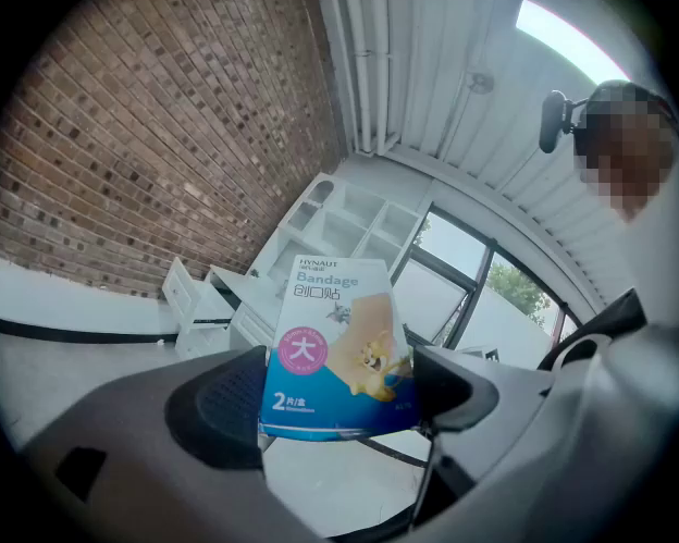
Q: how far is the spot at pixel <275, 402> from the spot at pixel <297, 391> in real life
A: about 11 mm
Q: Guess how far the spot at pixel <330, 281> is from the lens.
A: about 110 mm
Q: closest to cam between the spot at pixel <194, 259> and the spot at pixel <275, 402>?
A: the spot at pixel <275, 402>
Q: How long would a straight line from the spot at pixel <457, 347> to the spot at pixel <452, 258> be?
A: about 997 mm
